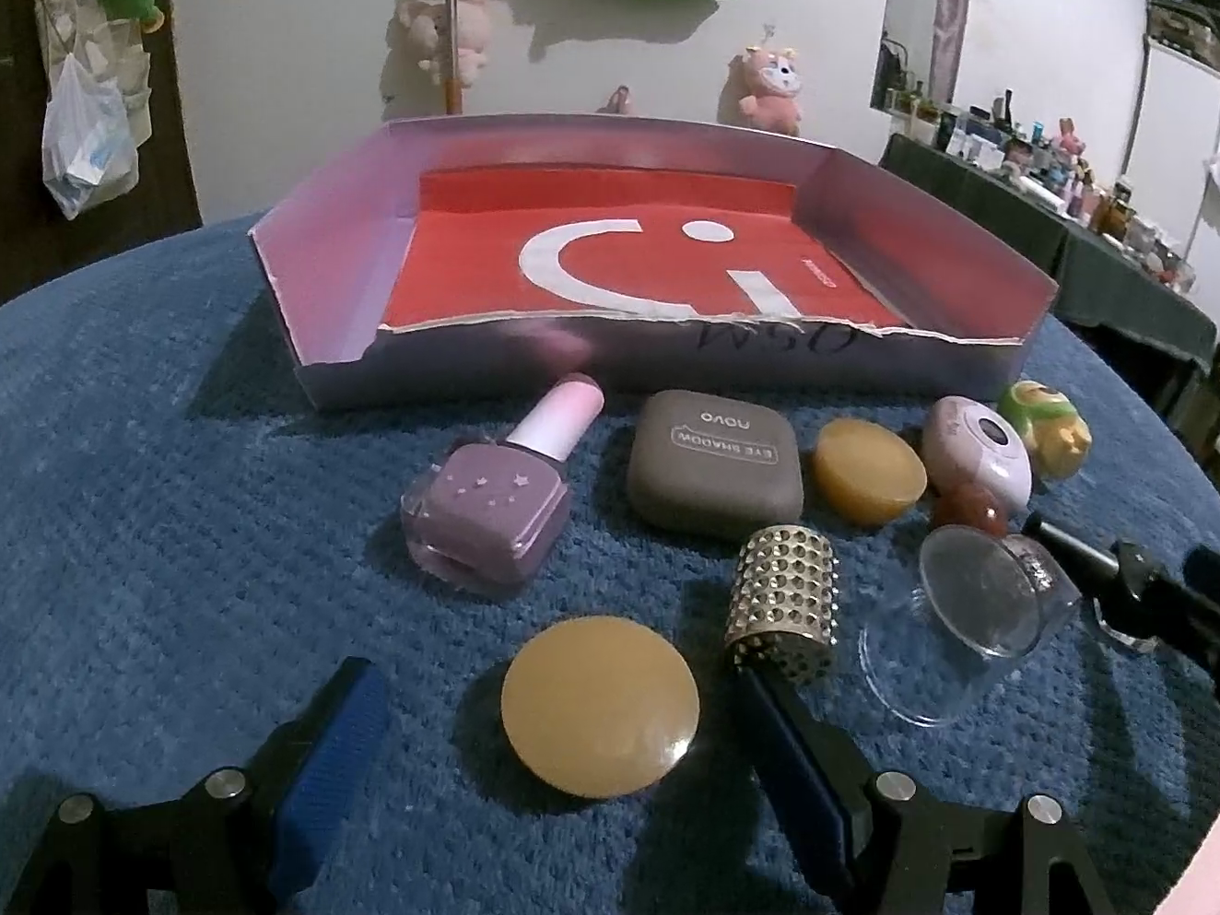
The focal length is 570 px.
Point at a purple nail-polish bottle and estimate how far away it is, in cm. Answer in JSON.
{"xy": [491, 508], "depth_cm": 13.3}
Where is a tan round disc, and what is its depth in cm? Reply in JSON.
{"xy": [600, 720], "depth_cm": 10.2}
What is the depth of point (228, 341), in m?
0.222
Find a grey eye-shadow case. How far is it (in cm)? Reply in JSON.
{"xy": [712, 466], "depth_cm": 14.7}
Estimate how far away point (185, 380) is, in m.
0.202
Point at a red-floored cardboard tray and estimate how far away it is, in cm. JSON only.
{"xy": [323, 300], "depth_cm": 19.1}
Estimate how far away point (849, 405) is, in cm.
19.6
